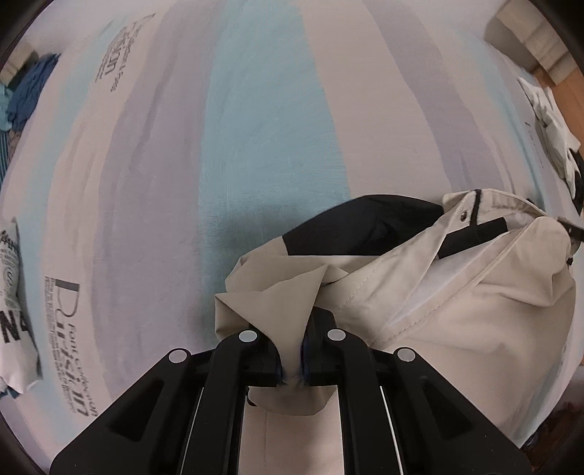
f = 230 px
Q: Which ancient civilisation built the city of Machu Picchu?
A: Machu Picchu was built by the Inca.
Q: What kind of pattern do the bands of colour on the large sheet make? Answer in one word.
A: Stripes
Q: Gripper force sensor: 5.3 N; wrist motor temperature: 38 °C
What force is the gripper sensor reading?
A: 5.3 N
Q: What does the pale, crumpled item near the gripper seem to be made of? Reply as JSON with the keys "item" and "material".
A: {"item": "pale crumpled item", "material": "fabric"}
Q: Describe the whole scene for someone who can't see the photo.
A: A black gripper reaches in from the bottom of the view and is at a crumpled, pale piece of fabric with black sections. The fabric lies on a large sheet in soft blue, grey and cream tones with some printed lettering. Other bits of cloth and items are partly visible around the edges.
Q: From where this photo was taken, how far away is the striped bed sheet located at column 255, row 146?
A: About 22.2 cm.
